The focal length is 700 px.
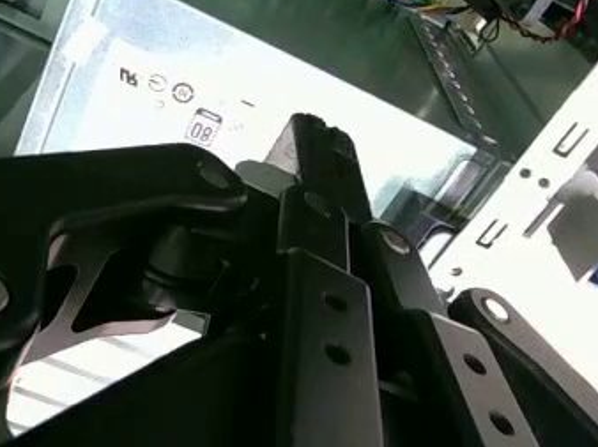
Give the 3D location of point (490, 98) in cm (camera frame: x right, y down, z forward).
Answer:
(7.3, -4.8, 26.9)

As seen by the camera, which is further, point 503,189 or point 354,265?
point 503,189

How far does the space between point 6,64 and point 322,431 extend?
0.294 m

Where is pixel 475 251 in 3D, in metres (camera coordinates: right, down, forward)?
(0.056, 0.009, 0.228)

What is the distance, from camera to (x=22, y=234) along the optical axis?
0.268ft

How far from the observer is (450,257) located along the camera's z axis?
0.229 meters

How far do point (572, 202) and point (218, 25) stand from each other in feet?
0.941

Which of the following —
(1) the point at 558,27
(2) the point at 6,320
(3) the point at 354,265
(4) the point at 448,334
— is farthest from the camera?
(1) the point at 558,27

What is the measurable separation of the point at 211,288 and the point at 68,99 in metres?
0.125

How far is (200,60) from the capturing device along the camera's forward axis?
8.11 inches

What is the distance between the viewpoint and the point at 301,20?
24.3cm

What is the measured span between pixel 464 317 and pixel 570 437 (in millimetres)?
26

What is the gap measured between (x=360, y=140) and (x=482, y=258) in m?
0.055

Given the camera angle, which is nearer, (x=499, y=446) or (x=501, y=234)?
(x=499, y=446)

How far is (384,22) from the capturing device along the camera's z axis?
0.998 ft

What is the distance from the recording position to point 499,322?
0.114m

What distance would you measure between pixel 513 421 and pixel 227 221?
0.164 feet

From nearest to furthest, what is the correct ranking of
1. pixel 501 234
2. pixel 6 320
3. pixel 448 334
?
pixel 6 320, pixel 448 334, pixel 501 234

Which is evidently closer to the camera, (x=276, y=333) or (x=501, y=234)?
(x=276, y=333)

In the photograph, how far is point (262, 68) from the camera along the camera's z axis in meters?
0.208

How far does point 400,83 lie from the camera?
0.239m

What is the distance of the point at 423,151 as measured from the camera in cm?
22.4

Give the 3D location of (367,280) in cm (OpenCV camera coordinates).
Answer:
(1.1, 0.9, 11.4)
